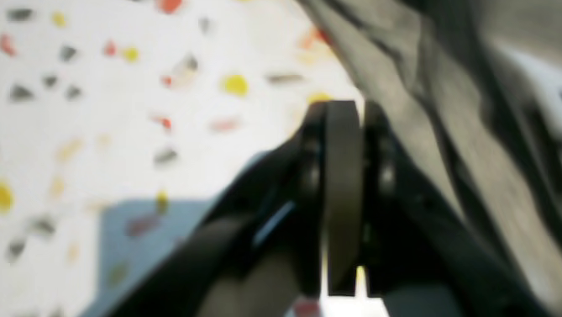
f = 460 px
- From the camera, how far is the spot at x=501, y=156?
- Approximately 173 mm.
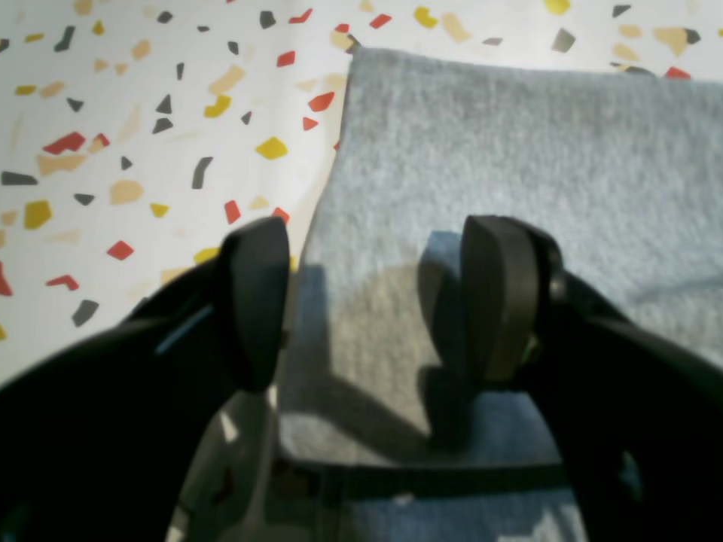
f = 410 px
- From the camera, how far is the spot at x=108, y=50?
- Approximately 196 mm.
